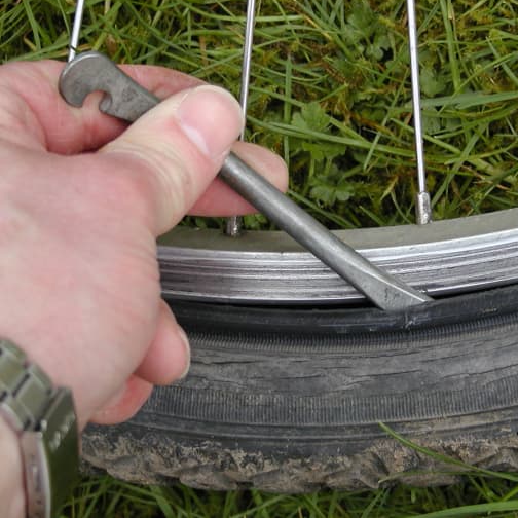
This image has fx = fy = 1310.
### From the camera's point of view, is the point at (265, 80) more than 30 cm away? Return a boolean.
true

### Is the point at (87, 362) nearer to the point the photo was taken from than the point at (243, 289)? Return a boolean.
true

### What's the range from the camera to the metal tire lever?
35.0 cm

